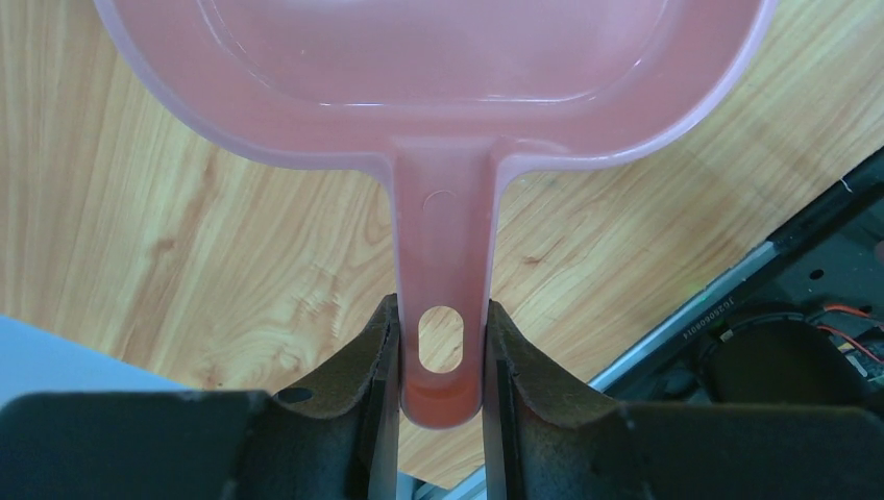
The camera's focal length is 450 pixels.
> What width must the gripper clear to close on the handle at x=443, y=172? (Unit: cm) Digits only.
2.3
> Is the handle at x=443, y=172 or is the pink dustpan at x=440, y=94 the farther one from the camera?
pink dustpan
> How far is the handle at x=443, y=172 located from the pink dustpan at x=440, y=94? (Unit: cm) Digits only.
3.3
